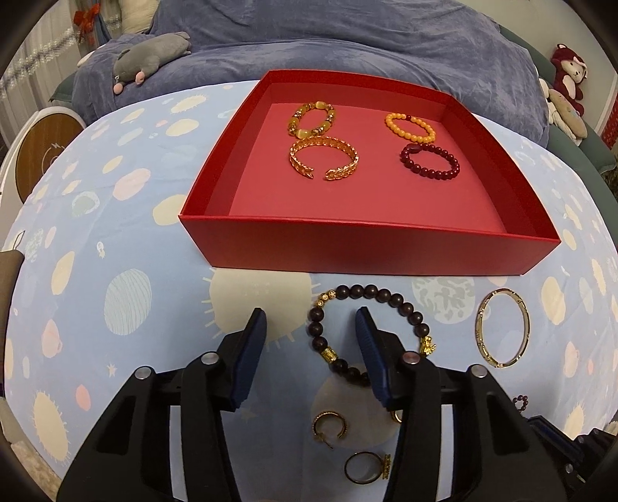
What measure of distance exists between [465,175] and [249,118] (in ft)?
0.722

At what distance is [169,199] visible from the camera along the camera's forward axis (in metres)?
0.172

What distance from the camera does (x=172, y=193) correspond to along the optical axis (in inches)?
6.91

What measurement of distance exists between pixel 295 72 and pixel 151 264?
0.845ft

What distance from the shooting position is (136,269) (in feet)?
0.448

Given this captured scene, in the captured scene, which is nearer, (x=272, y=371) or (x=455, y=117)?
(x=272, y=371)

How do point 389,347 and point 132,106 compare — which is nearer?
point 389,347

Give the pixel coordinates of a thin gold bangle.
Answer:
[501, 328]

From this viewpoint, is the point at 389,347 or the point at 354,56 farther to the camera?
the point at 354,56

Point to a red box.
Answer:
[359, 251]

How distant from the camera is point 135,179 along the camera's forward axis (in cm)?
18.8

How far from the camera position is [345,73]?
0.225 metres

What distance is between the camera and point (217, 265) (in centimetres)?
13.7

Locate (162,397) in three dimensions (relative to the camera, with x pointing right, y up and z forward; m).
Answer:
(-0.053, -0.052, 0.061)

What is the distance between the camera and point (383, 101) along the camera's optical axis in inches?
9.86

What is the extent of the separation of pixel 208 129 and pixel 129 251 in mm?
168

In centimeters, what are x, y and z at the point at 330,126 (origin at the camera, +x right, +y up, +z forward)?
(2.2, 13.2, 22.6)

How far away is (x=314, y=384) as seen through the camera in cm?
10.7

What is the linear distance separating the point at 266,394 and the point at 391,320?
7.9 cm
